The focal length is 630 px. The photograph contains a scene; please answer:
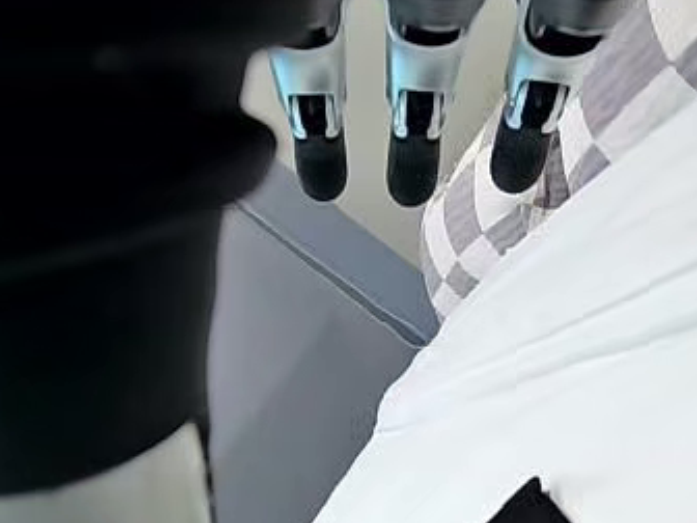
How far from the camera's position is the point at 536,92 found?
0.549 feet

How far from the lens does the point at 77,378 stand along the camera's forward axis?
0.074 m

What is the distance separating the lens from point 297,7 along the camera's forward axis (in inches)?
2.66

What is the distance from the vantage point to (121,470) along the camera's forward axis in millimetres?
82

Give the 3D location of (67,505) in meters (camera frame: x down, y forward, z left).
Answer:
(0.032, 0.081, 0.037)

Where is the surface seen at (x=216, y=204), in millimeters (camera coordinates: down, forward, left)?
(-6, 66, 14)

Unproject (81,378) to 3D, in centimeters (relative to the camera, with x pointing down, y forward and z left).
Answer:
(1.4, 7.5, 3.2)

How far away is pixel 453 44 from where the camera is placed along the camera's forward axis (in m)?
0.169

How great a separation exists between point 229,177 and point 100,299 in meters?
0.019

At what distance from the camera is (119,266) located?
2.51 inches

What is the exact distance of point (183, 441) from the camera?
0.289 ft

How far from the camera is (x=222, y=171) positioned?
0.064 meters

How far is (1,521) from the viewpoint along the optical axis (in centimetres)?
8.0
